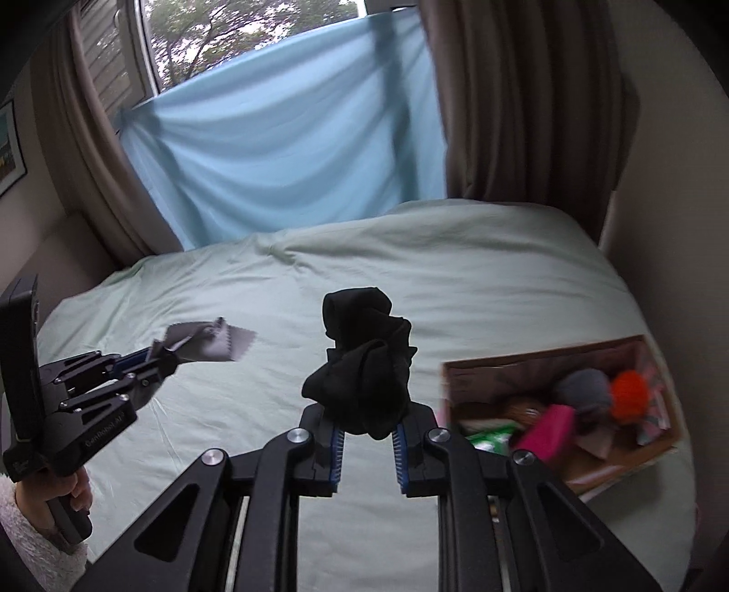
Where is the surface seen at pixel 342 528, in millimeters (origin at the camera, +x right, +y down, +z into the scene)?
(-29, 279, 278)

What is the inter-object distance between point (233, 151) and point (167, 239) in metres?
0.510

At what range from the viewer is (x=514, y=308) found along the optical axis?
0.460m

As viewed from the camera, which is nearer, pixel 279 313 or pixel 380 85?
pixel 279 313

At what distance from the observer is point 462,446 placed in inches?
2.91

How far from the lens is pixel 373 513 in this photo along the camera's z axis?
287mm

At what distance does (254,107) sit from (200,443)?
0.987m

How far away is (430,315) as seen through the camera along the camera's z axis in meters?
0.491

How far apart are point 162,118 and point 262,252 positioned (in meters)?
0.784

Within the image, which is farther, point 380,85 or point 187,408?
point 380,85

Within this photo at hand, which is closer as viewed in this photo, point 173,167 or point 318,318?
point 318,318

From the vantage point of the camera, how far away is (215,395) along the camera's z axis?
452mm

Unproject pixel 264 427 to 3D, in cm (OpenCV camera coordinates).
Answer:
(-16.2, 18.7, 39.7)

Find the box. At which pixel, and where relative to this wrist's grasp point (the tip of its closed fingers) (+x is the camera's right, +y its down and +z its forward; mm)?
(497, 368), offset (156, 33, 173)

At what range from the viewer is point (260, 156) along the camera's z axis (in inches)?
33.47

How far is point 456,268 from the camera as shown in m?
0.555

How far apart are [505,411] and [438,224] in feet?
1.479

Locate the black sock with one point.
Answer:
(365, 364)

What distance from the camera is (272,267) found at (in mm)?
687
